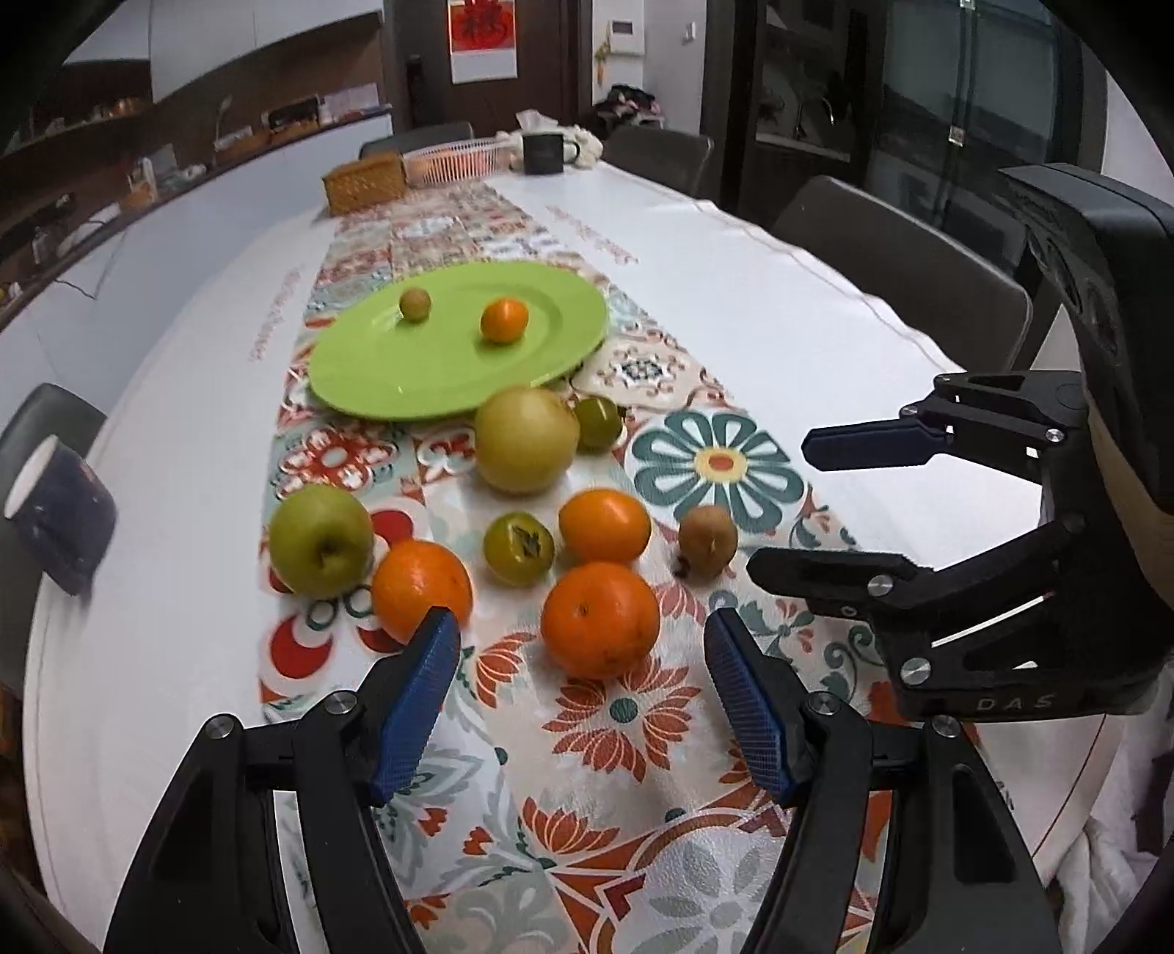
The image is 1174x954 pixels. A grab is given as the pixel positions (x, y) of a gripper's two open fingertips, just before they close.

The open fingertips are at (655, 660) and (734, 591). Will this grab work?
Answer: No

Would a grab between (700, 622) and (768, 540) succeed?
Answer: No

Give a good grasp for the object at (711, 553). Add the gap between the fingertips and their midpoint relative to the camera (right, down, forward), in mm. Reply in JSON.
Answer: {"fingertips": [[653, 531], [754, 569]], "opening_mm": 48, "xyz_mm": [53, 22, 190]}

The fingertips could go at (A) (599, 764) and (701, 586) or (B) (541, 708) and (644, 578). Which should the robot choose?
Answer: B

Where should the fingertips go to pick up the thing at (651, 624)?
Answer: [[517, 633], [682, 647]]

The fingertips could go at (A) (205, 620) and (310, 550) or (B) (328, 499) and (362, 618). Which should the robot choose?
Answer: B

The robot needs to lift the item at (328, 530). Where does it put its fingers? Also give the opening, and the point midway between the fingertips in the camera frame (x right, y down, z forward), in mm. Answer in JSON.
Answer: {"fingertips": [[274, 598], [393, 516]], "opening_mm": 67, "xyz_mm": [-109, 26, 175]}

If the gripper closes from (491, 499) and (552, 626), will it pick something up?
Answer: No

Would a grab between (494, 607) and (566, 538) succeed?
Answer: Yes

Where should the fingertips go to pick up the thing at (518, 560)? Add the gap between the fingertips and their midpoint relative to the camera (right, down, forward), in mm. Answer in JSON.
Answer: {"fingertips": [[475, 564], [568, 563]], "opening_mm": 39, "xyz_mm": [-25, 27, 185]}

